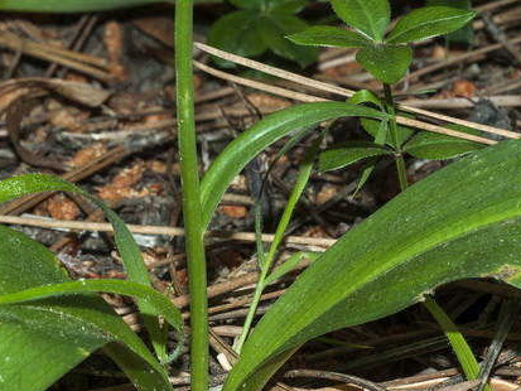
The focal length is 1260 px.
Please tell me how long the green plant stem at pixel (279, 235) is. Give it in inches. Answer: About 2.3 inches.
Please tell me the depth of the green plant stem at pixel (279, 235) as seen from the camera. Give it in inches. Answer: About 12.1 inches.
